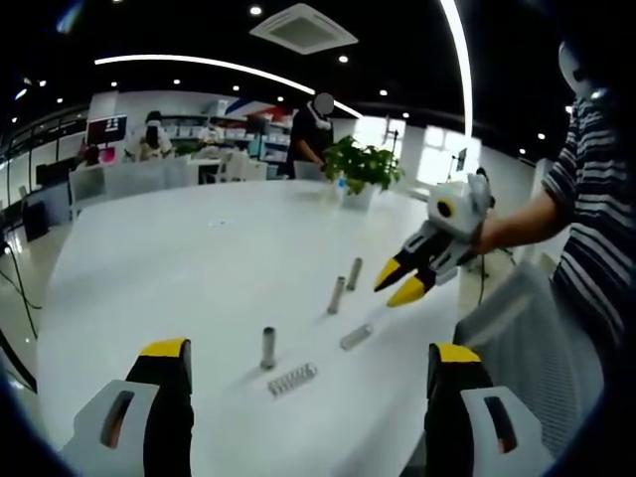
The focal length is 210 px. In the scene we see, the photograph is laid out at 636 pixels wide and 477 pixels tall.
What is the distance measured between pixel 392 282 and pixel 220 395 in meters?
0.238

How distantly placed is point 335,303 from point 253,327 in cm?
11.6

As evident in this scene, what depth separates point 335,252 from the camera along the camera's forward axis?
0.480 metres

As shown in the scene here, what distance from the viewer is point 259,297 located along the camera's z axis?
0.300 metres

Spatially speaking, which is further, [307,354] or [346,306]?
[346,306]

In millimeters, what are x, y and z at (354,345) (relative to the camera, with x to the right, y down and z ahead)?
(49, 126, 242)

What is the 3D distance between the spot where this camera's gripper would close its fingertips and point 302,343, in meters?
0.135

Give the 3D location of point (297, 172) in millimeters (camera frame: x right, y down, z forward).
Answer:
(-135, -557, 1533)

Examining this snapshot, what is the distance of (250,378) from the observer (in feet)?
0.584

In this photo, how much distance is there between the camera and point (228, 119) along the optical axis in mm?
3919

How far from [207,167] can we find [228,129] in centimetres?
222.5

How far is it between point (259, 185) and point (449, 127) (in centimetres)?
464.2

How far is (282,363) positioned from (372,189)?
34.35 inches

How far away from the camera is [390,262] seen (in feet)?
0.877

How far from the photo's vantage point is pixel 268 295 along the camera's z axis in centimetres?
30.9

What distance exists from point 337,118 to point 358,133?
792 mm

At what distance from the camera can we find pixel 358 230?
661 millimetres

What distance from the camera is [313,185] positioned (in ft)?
4.637

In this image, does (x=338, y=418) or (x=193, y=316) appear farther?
(x=193, y=316)

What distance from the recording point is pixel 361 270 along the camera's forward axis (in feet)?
1.388

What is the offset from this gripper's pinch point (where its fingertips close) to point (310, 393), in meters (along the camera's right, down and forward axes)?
(-0.008, 0.089, 0.058)

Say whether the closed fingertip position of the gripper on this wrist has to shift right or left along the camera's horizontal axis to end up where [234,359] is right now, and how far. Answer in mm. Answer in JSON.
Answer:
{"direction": "left", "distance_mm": 93}

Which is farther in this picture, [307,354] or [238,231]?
[238,231]

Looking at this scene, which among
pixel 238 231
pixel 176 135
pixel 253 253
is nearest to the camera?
pixel 253 253

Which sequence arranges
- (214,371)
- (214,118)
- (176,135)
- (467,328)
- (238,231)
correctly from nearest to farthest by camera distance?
1. (214,371)
2. (467,328)
3. (238,231)
4. (176,135)
5. (214,118)

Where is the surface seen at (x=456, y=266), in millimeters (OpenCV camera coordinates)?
(173, 26, 216)

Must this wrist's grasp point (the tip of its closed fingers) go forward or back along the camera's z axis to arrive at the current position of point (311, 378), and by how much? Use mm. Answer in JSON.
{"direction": "forward", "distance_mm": 76}
